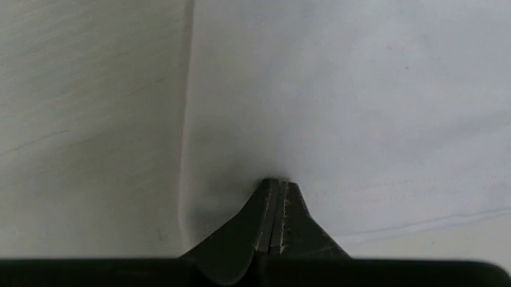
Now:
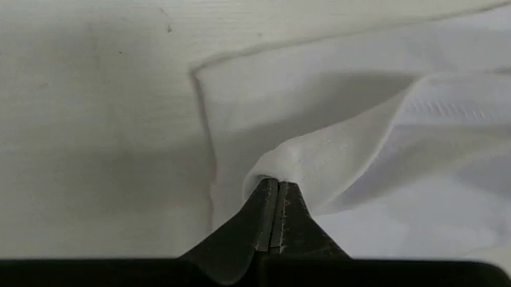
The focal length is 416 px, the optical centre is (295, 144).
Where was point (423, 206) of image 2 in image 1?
out of view
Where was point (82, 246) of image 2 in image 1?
out of view
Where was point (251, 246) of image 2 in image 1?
on the gripper
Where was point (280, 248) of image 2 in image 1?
on the gripper
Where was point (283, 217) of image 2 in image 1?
on the gripper
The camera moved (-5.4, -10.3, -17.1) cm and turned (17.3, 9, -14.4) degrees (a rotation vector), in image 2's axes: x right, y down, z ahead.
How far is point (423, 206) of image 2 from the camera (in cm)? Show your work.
Same point in image 1: out of view, so can't triangulate
Depth by eye ≈ 29.1 cm
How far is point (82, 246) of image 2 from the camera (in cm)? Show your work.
Same point in image 1: out of view, so can't triangulate
Depth by eye ≈ 20.7 cm
